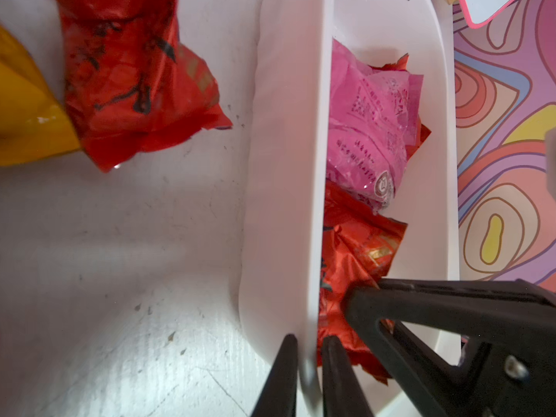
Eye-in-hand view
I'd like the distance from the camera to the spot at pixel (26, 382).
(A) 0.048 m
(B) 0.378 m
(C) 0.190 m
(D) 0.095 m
(D)
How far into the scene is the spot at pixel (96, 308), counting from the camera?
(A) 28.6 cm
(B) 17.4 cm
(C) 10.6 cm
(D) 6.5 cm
(C)
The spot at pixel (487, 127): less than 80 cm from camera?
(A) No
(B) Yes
(B)
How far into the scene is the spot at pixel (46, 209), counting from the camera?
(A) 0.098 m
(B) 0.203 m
(A)
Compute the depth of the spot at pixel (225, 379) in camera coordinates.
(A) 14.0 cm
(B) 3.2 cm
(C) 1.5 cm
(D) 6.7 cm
(A)
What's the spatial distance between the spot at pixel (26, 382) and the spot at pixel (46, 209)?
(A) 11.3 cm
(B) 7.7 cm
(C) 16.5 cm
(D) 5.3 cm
(D)
